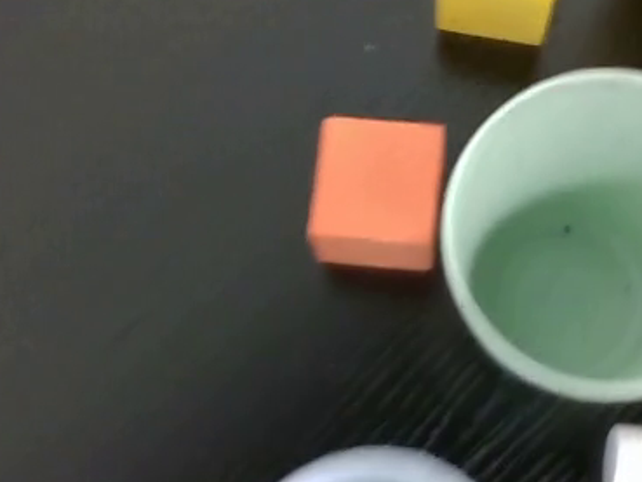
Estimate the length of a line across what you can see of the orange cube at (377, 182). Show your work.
Physical size ~ 4.7 cm
Endpoints: (368, 269), (385, 120)
Size in pixels = sqrt((385 - 368)**2 + (269 - 120)**2) = 150 px
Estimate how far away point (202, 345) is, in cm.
34.1
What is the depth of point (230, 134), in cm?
36.1
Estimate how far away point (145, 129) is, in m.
0.364
